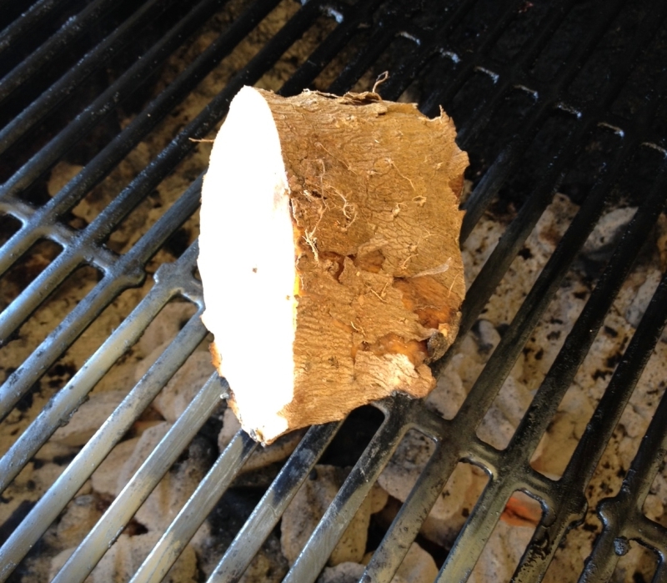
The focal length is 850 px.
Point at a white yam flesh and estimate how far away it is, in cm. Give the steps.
Position in the image: (251, 262)
Endpoints: (241, 92), (258, 434)
Size in the image = √((258 − 241)² + (434 − 92)²) = 342 px
Real size ≈ 12.3 cm
Distance from the camera = focal length × real size / size in the image = 850 × 12.3 / 342 = 30.6 cm
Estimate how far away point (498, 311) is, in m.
0.424
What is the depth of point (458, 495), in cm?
37.2
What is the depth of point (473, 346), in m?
0.409
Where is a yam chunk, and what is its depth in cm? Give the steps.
Position in the image: (328, 254)
Endpoints: (306, 424), (348, 94)
Size in the image = √((348 − 306)² + (424 − 94)²) = 333 px
Real size ≈ 11.7 cm
Distance from the camera = focal length × real size / size in the image = 850 × 11.7 / 333 = 29.9 cm
